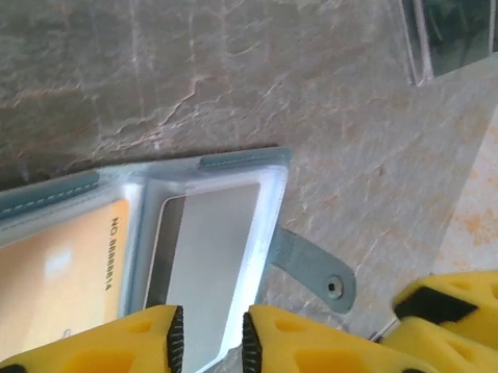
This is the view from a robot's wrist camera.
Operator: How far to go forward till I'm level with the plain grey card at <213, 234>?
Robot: 5.8 cm
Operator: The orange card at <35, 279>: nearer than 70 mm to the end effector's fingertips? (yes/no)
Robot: Yes
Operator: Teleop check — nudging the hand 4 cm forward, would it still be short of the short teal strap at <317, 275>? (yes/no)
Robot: Yes
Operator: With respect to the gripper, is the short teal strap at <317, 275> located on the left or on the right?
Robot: Right
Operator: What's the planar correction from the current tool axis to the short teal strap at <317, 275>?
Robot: 4.7 cm to the right / 5.1 cm down
